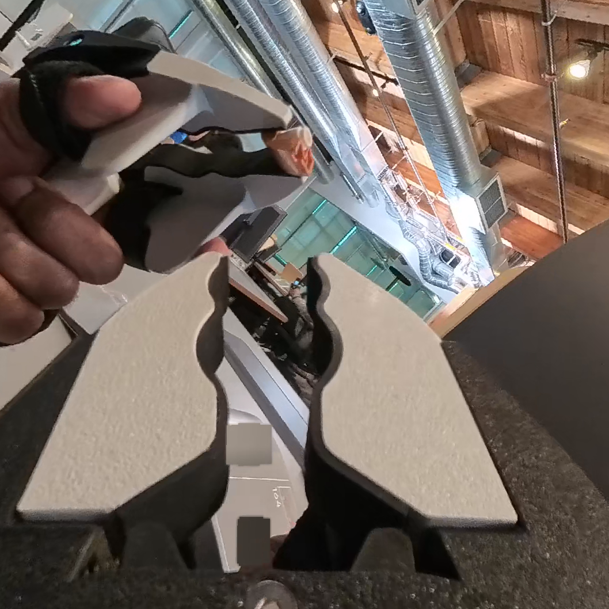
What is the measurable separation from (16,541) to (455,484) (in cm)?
6.0

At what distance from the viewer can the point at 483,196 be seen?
14.832 feet

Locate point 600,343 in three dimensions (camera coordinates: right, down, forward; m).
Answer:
(0.330, 0.041, 0.554)

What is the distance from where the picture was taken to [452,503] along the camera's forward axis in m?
0.068

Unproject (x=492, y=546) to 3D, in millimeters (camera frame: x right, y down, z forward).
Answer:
(24, 31, 64)

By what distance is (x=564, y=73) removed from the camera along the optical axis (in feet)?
10.776

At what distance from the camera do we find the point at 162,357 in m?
0.087

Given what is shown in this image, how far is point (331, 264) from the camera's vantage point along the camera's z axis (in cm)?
12.1

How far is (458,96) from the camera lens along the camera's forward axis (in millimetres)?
3672

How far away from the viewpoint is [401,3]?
2811 millimetres

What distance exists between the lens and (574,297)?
59.7 centimetres

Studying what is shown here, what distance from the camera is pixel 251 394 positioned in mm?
563

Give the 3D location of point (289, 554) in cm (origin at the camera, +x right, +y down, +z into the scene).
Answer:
(-0.9, 12.8, 24.5)
